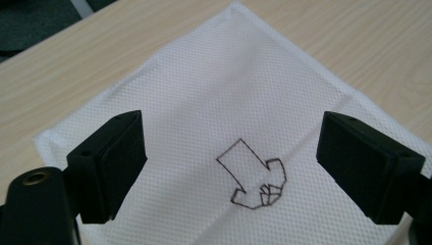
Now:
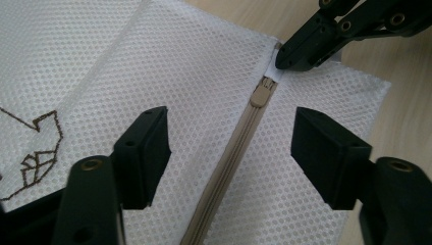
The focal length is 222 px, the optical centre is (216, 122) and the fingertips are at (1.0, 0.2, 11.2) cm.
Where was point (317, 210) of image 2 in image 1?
out of view
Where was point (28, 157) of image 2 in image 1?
[263, 185]
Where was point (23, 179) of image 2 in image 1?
[261, 199]
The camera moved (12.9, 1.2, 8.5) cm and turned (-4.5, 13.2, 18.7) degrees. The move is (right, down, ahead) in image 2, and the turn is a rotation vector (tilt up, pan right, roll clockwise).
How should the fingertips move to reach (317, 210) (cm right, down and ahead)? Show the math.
Match in image 1: out of view, so can't triangulate
Depth ~ 14.0 cm
Right of the camera = (x - centre x) * depth / focal length = (317 - 216) * 14.0 / 222 = 6.4 cm
Down from the camera = (y - centre y) * depth / focal length = (210 - 122) * 14.0 / 222 = 5.5 cm
Offset = (right, down, depth) - fingertips = (6.4, 5.5, 14.0) - (1.0, 0.2, 11.2) = (5.4, 5.3, 2.8) cm
Would closing now pinch that exact spot? no
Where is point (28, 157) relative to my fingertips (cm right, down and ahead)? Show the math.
Match in image 1: (263, 185)
Lens distortion: small
Without the rotation = (263, 185) rotated by (4.5, -13.2, -18.7) degrees = (226, 156)
Parallax in x = 226 - 28 = 198 px
Pixels from centre = 226 - 216 = 10 px
Depth = (focal length * move right - pixels from centre * move ahead) / parallax = (222 * 12.9 - 10 * 8.5) / 198 = (2863.8 - 85) / 198 = 2778.8 / 198 = 14.0 cm
Right of the camera = (x - centre x) * depth / focal length = (28 - 216) * 14.0 / 222 = -11.9 cm
Down from the camera = (y - centre y) * depth / focal length = (157 - 122) * 14.0 / 222 = 2.2 cm
Offset = (right, down, depth) - fingertips = (-11.9, 2.2, 14.0) - (1.0, 0.2, 11.2) = (-12.9, 2.0, 2.8) cm
Would closing now pinch that exact spot? no
